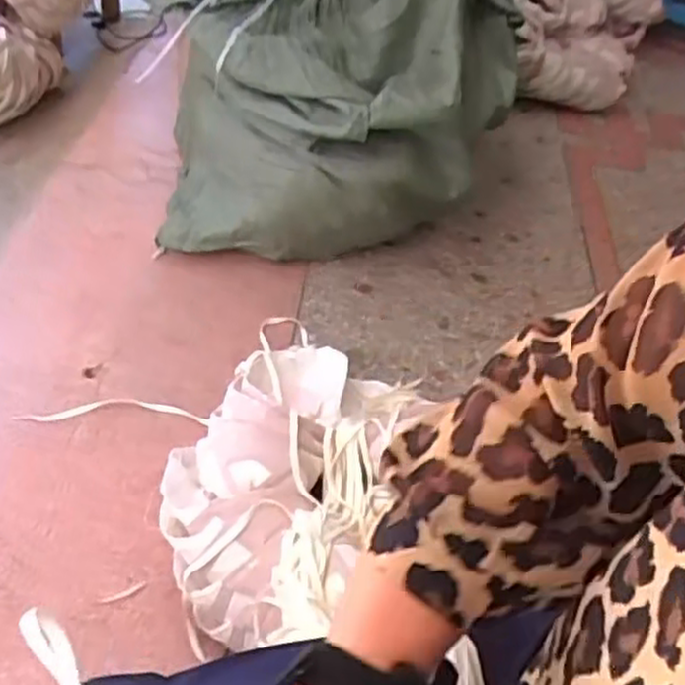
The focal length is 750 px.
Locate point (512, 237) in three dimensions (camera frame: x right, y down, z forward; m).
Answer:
(0.352, -0.218, 1.548)

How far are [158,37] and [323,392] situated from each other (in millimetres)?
1213

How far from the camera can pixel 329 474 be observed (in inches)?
37.16

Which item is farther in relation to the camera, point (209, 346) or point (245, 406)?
point (209, 346)

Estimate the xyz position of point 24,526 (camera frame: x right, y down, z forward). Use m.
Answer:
(-0.393, 0.227, 0.925)

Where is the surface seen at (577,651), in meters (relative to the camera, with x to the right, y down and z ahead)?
(0.091, 0.120, 0.295)

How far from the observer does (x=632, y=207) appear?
166.4 centimetres

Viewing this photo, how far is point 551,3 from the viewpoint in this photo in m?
1.923

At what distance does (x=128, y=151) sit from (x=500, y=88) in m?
0.727

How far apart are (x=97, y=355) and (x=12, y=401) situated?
0.137 meters

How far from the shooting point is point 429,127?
1.166m

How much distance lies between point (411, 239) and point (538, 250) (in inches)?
11.60

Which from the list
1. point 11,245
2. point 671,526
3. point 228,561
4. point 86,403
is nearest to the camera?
point 671,526

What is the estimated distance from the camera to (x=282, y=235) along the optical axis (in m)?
1.265

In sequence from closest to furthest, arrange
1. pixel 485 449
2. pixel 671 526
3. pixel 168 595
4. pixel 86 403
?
pixel 671 526 → pixel 485 449 → pixel 168 595 → pixel 86 403

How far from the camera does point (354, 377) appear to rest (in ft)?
3.840

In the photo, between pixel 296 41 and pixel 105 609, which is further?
pixel 296 41

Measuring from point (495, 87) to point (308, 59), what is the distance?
0.333 metres

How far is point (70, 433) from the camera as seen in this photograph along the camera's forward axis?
1.043 metres

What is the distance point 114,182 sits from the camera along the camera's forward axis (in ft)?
4.710

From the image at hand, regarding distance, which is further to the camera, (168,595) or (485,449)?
(168,595)

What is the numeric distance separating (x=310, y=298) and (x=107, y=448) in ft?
1.405

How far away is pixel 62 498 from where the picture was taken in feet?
3.164
